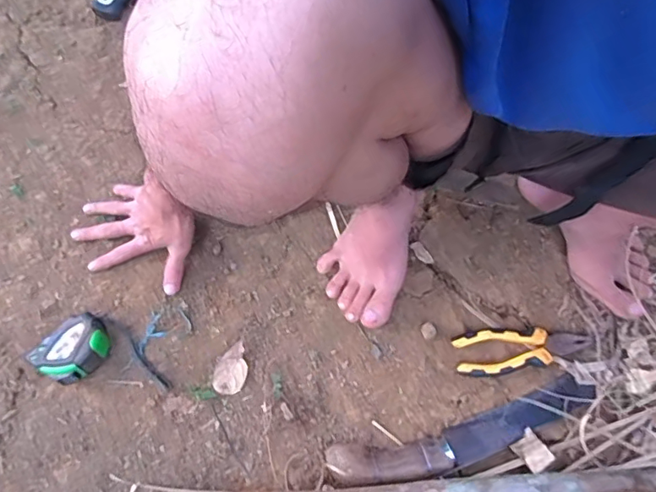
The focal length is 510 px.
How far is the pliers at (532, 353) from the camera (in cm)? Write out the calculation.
Edge pixels: (453, 347), (590, 344)
True size across the line of sight ≈ 15.8 cm
Size in the image = √((590 − 453)² + (347 − 344)²) = 137 px
Depth = focal length × true size ÷ size in the image = 510 × 15.8 ÷ 137 = 58.8 cm
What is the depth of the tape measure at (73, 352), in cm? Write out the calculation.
Edge pixels: (39, 374), (103, 321)
True size across the line of sight ≈ 9.5 cm
Size in the image = √((103 − 39)² + (374 − 321)²) = 83 px
Depth = focal length × true size ÷ size in the image = 510 × 9.5 ÷ 83 = 58.4 cm
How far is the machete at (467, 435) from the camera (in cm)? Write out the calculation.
Edge pixels: (332, 477), (596, 396)
True size across the line of sight ≈ 29.5 cm
Size in the image = √((596 − 332)² + (477 − 396)²) = 276 px
Depth = focal length × true size ÷ size in the image = 510 × 29.5 ÷ 276 = 54.5 cm
